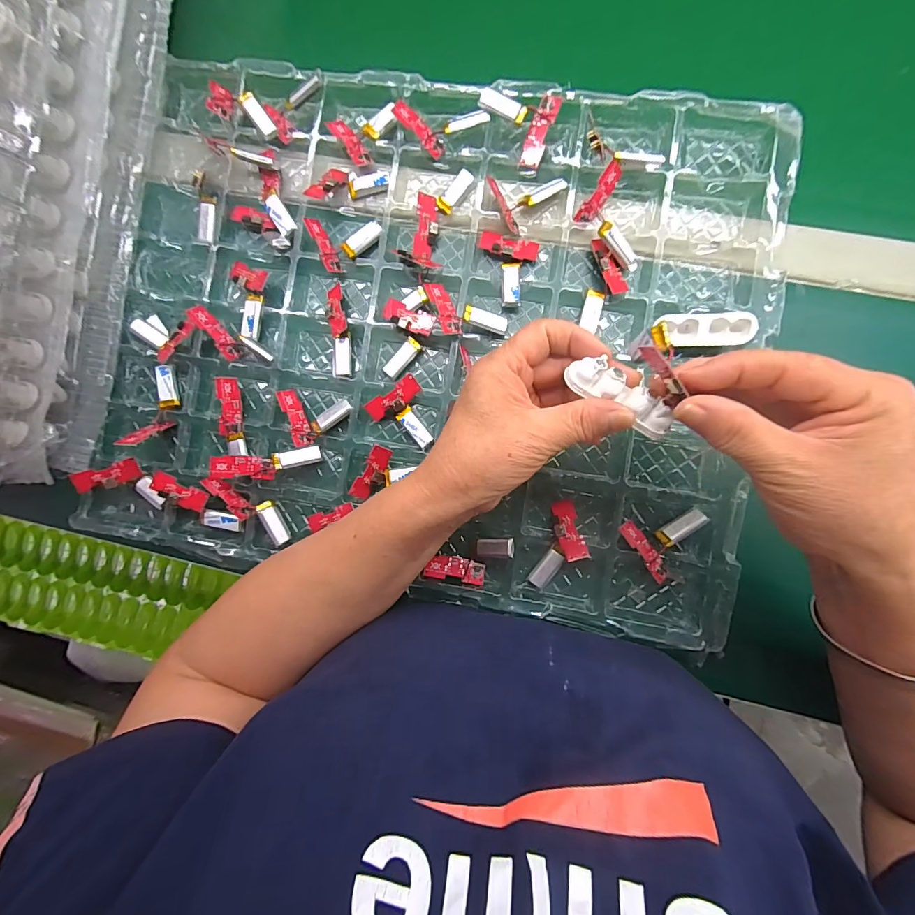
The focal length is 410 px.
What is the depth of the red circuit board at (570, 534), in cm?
29.3
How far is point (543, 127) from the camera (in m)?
0.297
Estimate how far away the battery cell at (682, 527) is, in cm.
28.9
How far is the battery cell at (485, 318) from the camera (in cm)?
30.2
